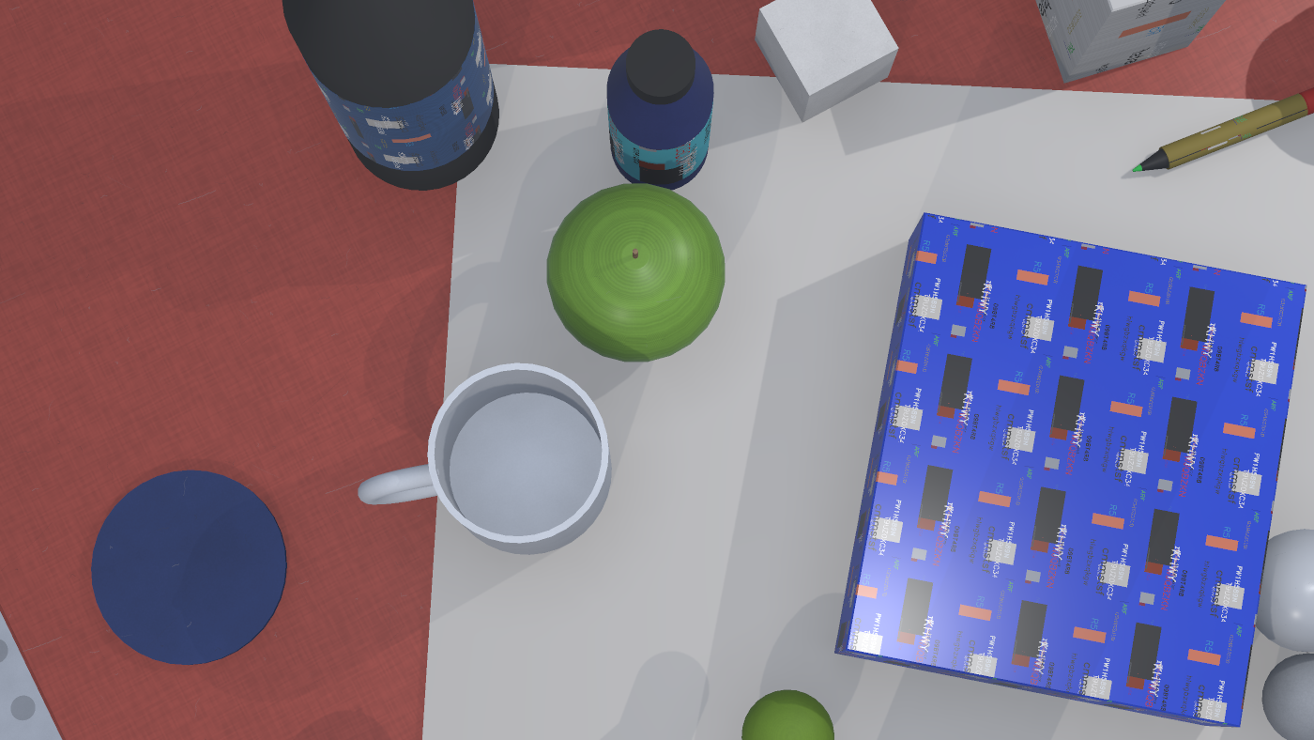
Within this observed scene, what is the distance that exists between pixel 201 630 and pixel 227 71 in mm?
275

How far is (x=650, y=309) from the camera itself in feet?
3.234

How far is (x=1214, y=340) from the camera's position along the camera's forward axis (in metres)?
0.994

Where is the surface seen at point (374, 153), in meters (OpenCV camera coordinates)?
(-0.131, -0.100, 1.007)

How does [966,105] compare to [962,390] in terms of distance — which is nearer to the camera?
[962,390]

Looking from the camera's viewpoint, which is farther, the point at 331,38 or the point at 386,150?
the point at 386,150

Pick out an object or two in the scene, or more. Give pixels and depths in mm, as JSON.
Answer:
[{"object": "box", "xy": [1073, 471], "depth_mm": 984}, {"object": "block", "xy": [824, 50], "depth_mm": 1028}]

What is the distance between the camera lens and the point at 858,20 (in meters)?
1.030

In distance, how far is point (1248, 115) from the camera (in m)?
1.063

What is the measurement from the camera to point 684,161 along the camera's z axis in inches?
40.15

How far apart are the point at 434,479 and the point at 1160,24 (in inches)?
15.68

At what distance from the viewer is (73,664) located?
1.034 metres

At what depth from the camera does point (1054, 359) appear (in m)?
0.992

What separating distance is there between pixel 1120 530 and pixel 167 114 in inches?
19.74

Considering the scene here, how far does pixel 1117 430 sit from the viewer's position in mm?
987

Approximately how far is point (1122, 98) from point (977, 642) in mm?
289

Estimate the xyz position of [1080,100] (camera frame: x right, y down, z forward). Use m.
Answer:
(0.209, -0.133, 1.074)
